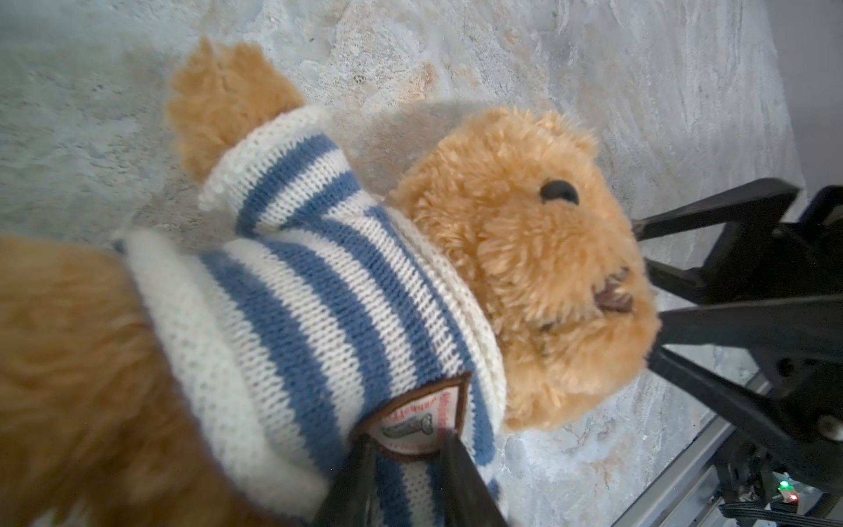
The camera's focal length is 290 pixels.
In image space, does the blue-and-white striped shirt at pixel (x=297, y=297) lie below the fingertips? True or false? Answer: False.
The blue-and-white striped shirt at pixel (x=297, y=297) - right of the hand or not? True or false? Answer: False.
